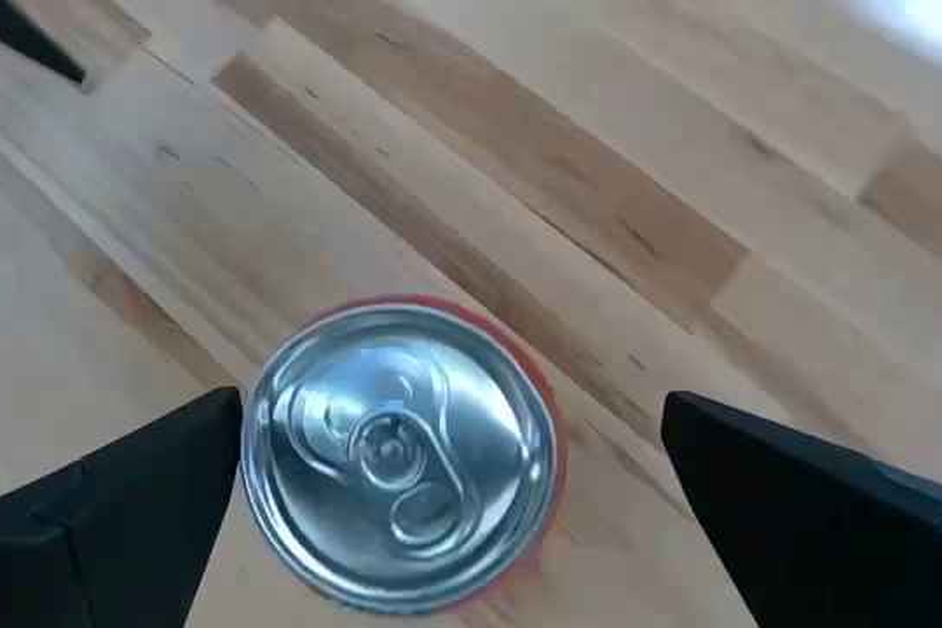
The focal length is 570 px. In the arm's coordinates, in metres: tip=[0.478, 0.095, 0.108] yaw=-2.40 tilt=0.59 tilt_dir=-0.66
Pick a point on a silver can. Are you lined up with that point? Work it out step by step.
Silver can: at (405, 470)
Where the gripper would land: (466, 410)
Offset right in the picture ≈ -0.011 m
Offset up in the picture ≈ -0.010 m
Picture right, in the arm's axes = (cos(yaw), sin(yaw)) = (cos(-2.40), sin(-2.40)) = (-0.737, -0.675)
Picture up, in the arm's axes = (-sin(yaw), cos(yaw)) = (0.675, -0.737)
Move = offset right · picture right + offset up · picture up = -0.011 · (-0.737, -0.675) + (-0.010) · (0.675, -0.737) = (0.001, 0.015) m
New position = tip + move = (0.478, 0.095) + (0.001, 0.015) = (0.479, 0.110) m
Distance to move = √(0.001² + 0.015²) = 0.015 m
Lined up (within 0.02 m)? 0.015 < 0.02, so yes
